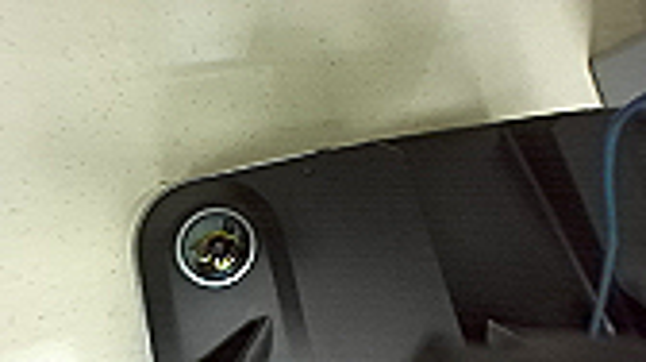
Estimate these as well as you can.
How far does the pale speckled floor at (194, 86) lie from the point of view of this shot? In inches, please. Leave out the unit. 21.2
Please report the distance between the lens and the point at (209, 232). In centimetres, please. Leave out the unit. 23.1
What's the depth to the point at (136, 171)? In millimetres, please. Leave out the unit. 492
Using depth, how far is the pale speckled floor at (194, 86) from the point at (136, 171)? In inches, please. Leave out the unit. 6.1
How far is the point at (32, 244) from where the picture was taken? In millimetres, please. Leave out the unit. 444
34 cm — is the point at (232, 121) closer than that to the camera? no
